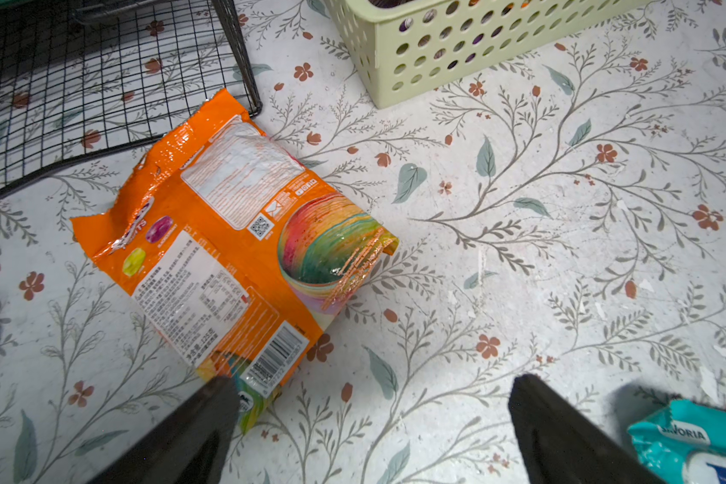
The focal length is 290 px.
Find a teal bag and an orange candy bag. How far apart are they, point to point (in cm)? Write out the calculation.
Teal bag: pixel (695, 443), depth ≈ 15.2 cm
Orange candy bag: pixel (239, 249), depth ≈ 16.8 cm
Gap in the image plane ≈ 26.5 cm
Depth gap = 16.8 - 15.2 = 1.6 cm
Straight-line distance = √(gap in the image plane² + depth gap²) = √(26.5² + 1.6²) = 26.5 cm
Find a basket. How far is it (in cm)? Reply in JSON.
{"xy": [428, 41], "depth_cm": 18.0}
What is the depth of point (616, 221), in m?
0.20
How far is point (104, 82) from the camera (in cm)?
23.8
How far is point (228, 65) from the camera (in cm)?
24.1
